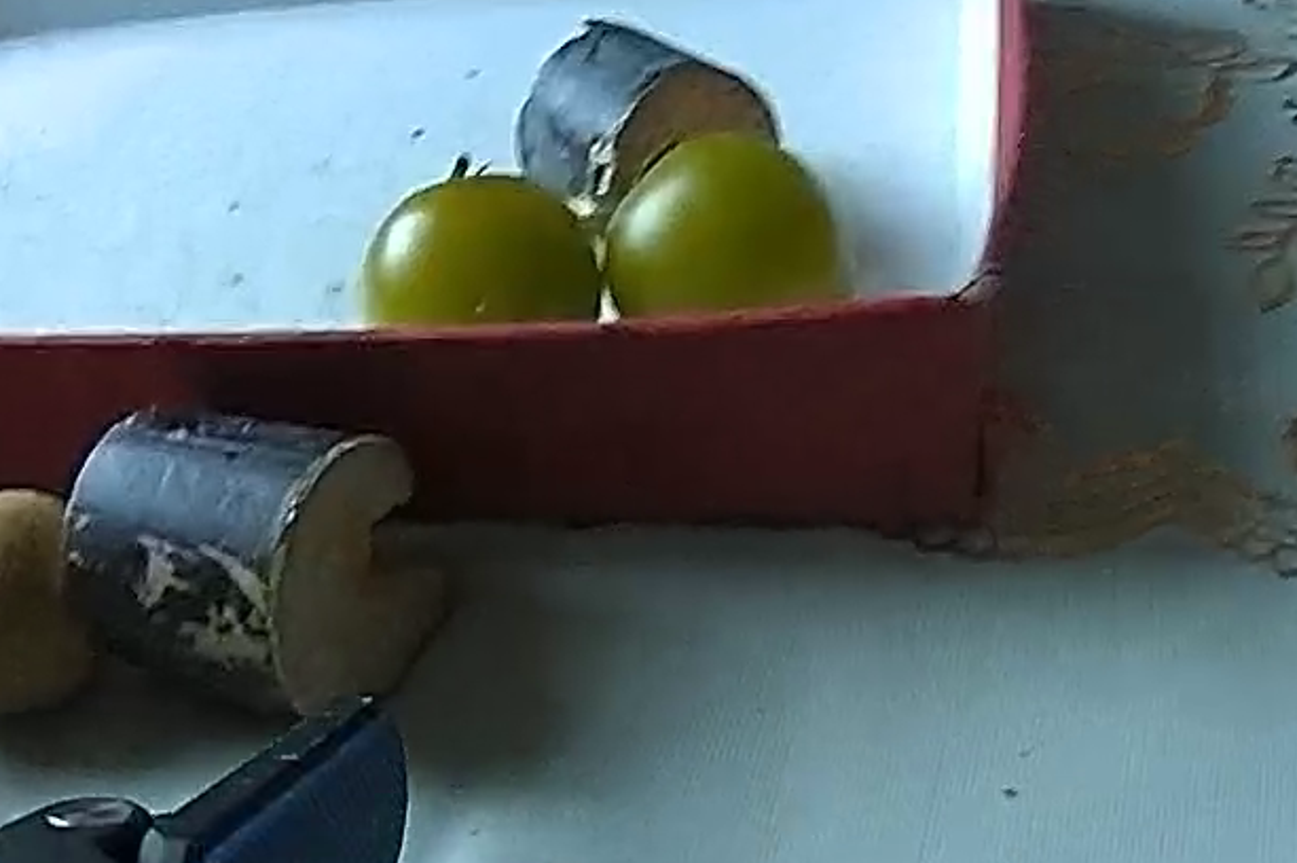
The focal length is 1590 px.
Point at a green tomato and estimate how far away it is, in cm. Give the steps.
Location: (724, 225)
Edges: (607, 231), (833, 213)
Span in pixels = sqrt((833 - 607)**2 + (231 - 213)**2) = 227 px
Physical span ~ 3.1 cm
Distance from the camera = focal length * physical span / span in pixels = 1590 * 3.1 / 227 = 21.7 cm
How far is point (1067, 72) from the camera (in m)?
0.319
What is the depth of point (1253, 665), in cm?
18.2
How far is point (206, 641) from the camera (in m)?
0.164
